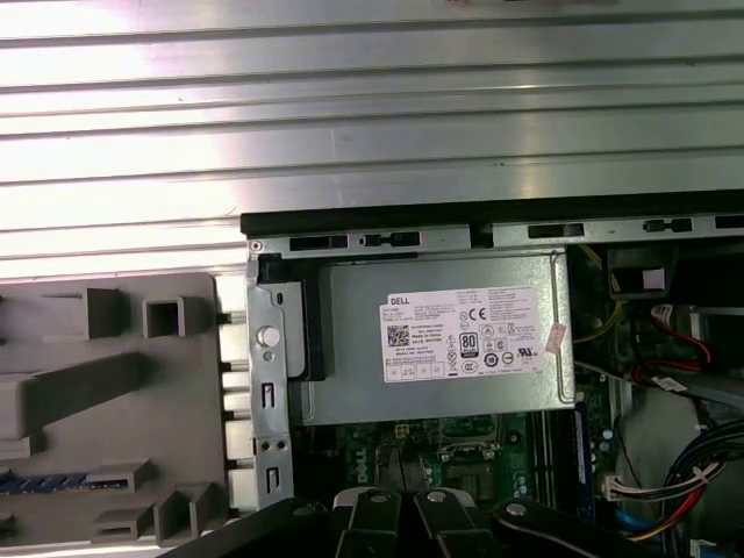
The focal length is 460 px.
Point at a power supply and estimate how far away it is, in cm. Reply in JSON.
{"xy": [442, 350], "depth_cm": 22.3}
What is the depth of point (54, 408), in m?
0.26
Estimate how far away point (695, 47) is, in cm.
39.2
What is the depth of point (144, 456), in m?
0.37
